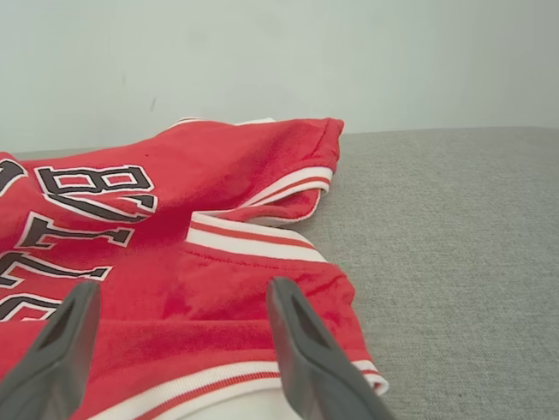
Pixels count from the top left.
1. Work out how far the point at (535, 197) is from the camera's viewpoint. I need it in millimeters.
About 316 millimeters.
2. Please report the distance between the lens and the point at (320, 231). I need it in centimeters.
Estimated at 26.7 centimeters.
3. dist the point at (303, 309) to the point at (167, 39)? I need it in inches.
I get 20.8 inches.
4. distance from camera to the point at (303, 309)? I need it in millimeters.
Somewhere near 97 millimeters.
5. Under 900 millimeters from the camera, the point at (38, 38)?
Yes
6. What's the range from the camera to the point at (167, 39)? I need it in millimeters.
Around 547 millimeters.
